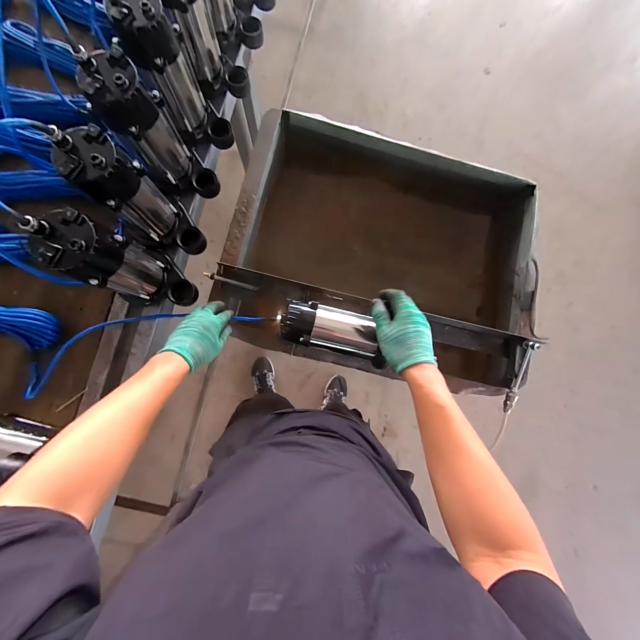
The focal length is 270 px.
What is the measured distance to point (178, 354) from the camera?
0.450 meters

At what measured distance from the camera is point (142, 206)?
1.752ft

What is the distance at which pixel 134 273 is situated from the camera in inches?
21.03

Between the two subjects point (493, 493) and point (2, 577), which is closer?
point (2, 577)

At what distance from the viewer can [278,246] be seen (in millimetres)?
851

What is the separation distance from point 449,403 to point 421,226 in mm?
531

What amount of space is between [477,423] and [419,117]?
1858 mm

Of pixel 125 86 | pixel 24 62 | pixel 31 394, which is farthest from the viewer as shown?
pixel 24 62

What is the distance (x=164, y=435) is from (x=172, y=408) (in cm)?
12.7

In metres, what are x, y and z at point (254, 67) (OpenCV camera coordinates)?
(-0.404, -1.558, 1.664)

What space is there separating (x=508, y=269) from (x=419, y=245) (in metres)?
0.257

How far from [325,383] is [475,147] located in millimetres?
1737

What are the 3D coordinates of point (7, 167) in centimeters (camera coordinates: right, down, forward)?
(-71.5, -34.9, 61.7)

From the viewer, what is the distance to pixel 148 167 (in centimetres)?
54.3

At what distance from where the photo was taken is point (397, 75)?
1.712 meters

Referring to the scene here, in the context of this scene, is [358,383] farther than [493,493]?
Yes

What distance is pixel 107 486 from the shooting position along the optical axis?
1.015ft

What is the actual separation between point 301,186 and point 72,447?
771mm

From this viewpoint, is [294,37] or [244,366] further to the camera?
[294,37]

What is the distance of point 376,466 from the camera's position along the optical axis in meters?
0.384

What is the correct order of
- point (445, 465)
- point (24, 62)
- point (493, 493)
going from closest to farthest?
point (493, 493) < point (445, 465) < point (24, 62)

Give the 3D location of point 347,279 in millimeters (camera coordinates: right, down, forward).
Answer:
(84, -126, 838)

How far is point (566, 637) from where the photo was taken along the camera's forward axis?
8.82 inches
